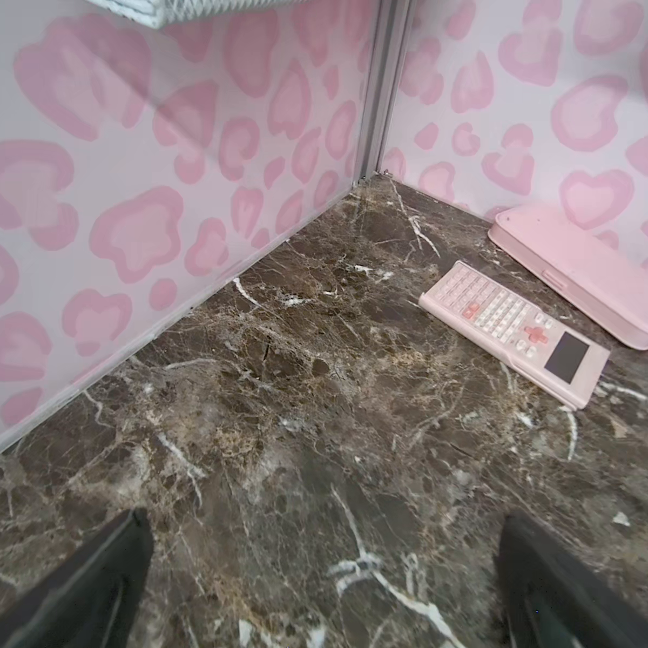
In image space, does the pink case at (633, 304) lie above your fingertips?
Yes.

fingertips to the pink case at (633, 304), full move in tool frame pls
0.312 m right; 0.060 m down; 0.267 m forward.

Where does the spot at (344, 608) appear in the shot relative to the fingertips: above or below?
Below.

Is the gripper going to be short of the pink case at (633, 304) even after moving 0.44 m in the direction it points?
No.

